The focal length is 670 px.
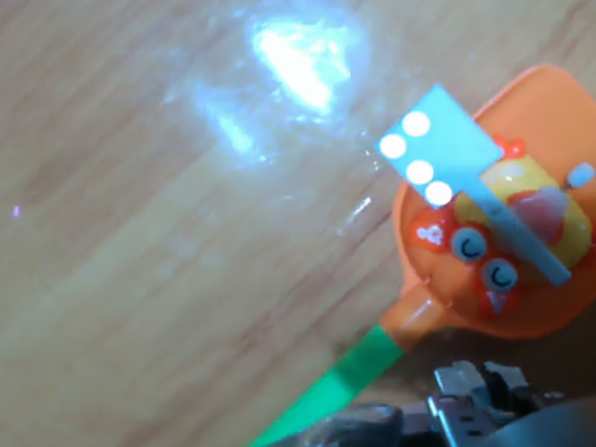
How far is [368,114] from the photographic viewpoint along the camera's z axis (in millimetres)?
328

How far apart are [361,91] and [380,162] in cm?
3.6

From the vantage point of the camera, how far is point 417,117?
278 millimetres

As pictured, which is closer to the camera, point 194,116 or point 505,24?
point 505,24

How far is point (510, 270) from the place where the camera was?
0.289 metres

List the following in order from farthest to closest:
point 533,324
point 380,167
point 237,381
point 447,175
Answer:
point 237,381 → point 380,167 → point 533,324 → point 447,175

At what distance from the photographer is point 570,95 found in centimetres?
28.3

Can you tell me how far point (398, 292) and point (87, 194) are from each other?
16.3 centimetres

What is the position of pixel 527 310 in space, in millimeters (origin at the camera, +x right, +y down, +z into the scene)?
(106, 40, 301)

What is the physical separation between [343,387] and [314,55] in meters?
0.166

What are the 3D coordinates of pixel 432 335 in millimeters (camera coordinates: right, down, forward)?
(69, 57, 338)

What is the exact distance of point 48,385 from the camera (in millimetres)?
362

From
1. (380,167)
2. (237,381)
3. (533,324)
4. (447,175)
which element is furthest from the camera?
(237,381)

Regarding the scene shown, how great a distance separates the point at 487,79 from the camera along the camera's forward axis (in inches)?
12.58

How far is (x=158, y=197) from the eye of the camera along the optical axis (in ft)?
1.127

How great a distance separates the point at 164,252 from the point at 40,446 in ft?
0.408

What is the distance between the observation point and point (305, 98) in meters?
0.330

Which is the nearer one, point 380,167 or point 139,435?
point 380,167

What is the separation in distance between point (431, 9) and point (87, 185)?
18.9cm

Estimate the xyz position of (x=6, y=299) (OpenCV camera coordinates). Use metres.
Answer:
(-0.148, 0.039, 0.358)

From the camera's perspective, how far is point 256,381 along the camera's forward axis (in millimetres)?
351

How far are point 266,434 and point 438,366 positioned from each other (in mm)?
96

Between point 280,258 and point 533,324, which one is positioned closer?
point 533,324
